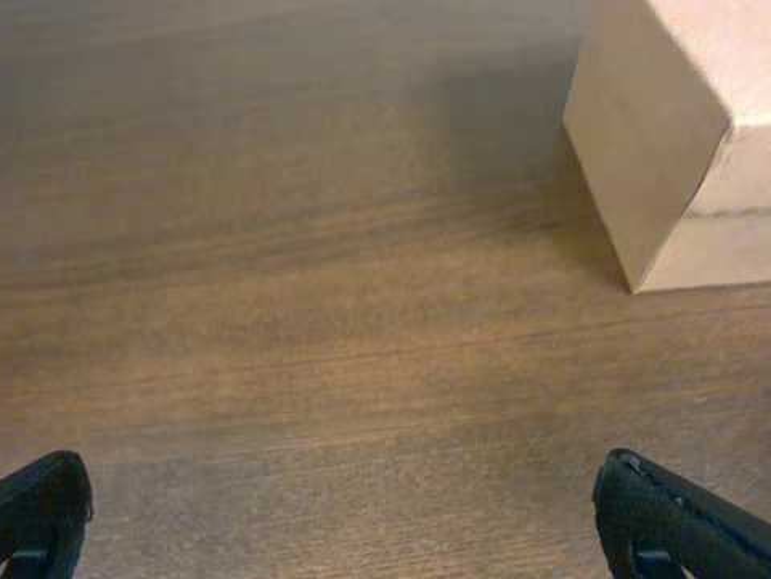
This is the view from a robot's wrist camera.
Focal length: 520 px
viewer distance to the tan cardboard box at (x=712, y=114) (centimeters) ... 17.5
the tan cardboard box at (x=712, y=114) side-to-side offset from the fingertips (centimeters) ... right 12.4
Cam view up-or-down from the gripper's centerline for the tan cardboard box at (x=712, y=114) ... up
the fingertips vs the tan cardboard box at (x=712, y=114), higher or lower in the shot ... lower
